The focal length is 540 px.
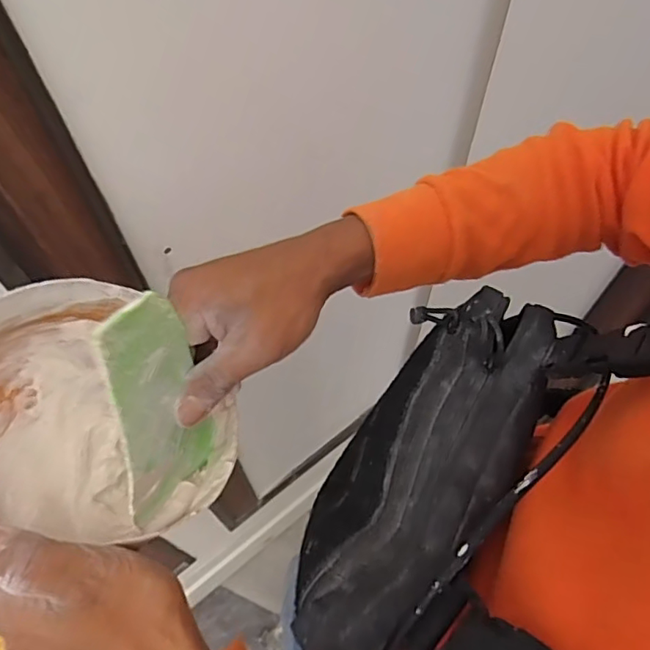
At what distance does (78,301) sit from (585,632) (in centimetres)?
33.3

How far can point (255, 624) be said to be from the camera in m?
1.822

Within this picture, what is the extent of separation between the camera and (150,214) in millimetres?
525

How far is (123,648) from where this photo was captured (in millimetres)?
281

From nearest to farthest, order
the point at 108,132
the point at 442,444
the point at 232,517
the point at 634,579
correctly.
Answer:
the point at 634,579, the point at 442,444, the point at 108,132, the point at 232,517

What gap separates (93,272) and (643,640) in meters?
0.484

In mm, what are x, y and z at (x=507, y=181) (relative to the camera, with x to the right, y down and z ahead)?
(119, -94, 346)

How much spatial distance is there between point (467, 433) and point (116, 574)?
19.2 centimetres

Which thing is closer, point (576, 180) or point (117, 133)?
point (576, 180)

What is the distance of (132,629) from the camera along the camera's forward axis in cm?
27.9

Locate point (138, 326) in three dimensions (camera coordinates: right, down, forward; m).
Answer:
(-0.088, 0.000, 0.261)

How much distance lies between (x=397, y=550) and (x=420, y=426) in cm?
7.3

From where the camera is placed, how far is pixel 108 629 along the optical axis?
10.81 inches

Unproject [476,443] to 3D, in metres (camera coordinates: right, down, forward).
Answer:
(0.081, 0.063, 0.289)

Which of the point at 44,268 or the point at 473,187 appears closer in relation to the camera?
the point at 473,187

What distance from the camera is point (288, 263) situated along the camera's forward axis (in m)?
0.309

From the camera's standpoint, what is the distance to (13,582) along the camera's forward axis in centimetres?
25.3

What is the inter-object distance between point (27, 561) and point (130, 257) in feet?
1.034

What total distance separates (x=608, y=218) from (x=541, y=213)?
0.149 feet

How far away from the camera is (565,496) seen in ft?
0.904

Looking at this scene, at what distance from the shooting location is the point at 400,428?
321 mm

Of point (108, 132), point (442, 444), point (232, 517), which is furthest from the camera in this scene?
point (232, 517)

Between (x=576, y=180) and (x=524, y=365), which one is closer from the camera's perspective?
(x=524, y=365)
